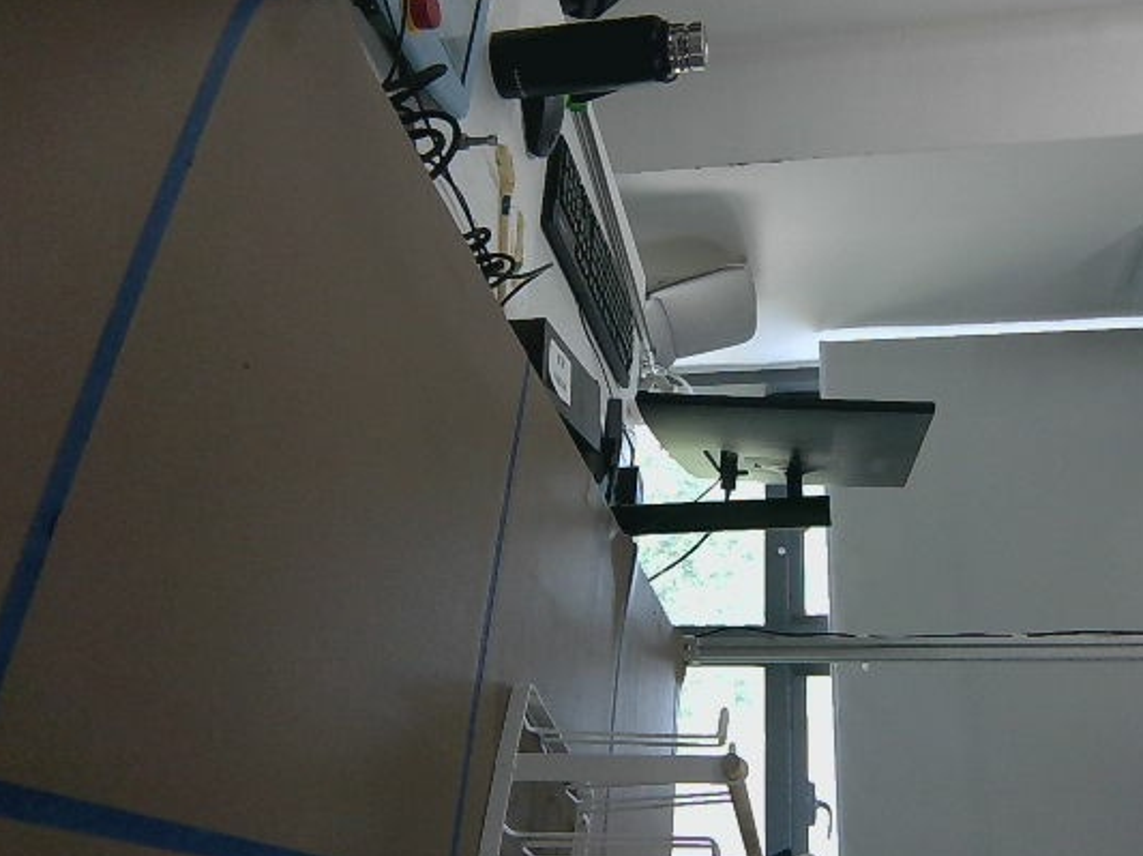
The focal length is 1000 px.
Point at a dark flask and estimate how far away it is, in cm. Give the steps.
Location: (597, 56)
Edge pixels: (493, 68), (706, 47)
Span in pixels = √((706 - 493)² + (68 - 47)²) = 214 px
Physical span ≈ 22.7 cm
Distance = focal length · physical span / span in pixels = 1000 · 22.7 / 214 = 106.1 cm
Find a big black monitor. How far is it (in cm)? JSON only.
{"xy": [792, 440], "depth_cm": 116.6}
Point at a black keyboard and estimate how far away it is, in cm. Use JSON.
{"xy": [586, 260], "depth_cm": 135.2}
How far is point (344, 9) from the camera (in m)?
0.519
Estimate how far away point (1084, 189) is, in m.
2.390
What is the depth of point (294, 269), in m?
0.471
